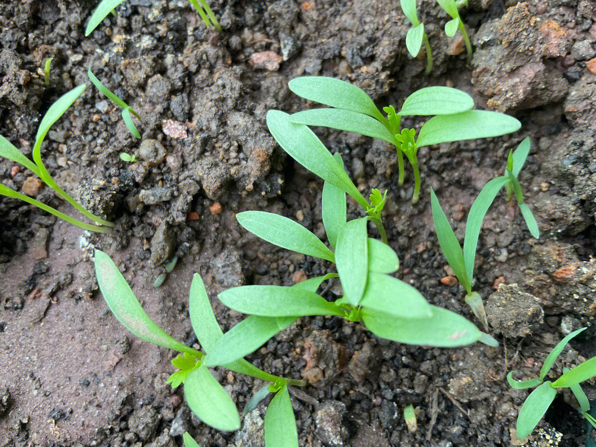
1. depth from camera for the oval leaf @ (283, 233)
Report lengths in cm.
9.8 centimetres.
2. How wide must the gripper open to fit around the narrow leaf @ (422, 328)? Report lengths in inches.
0.2 inches.
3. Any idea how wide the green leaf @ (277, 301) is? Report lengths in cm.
0.4 centimetres.
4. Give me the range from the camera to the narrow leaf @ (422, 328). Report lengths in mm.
81 millimetres.
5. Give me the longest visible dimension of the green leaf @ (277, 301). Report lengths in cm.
1.9 centimetres.
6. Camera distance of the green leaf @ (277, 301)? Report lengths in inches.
3.4 inches.
